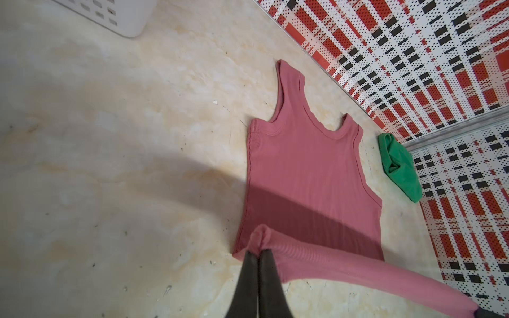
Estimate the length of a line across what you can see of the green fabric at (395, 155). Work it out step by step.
Physical size ~ 19.5 cm
Endpoints: (389, 133), (407, 195)
Apparent size = sqrt((407 - 389)**2 + (195 - 133)**2) = 65 px
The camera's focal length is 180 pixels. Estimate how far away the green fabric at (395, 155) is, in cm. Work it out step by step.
Distance from the camera = focal length * physical size / apparent size = 180 * 19.5 / 65 = 54.0 cm
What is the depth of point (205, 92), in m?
0.244
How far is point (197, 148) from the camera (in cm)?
21.0
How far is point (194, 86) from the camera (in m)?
0.236
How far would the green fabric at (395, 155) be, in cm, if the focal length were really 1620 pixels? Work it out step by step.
Distance from the camera = focal length * physical size / apparent size = 1620 * 19.5 / 65 = 486.0 cm
